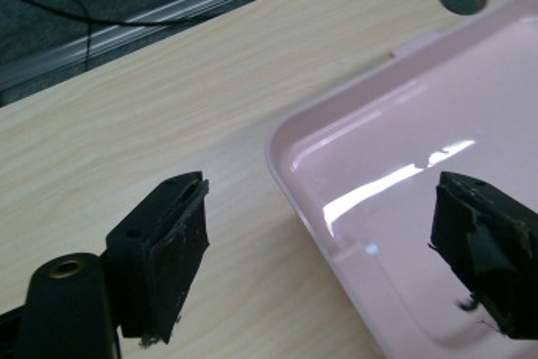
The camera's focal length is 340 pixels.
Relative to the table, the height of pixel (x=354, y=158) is 0 cm.
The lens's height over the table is 27 cm.
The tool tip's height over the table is 15 cm.
